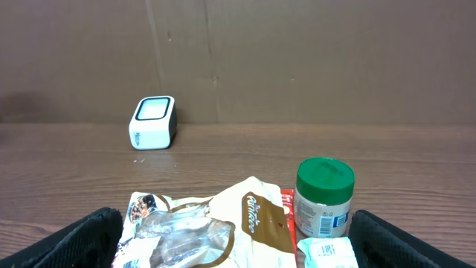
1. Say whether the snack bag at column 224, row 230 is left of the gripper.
yes
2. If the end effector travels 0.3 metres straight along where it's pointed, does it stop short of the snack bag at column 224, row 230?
no
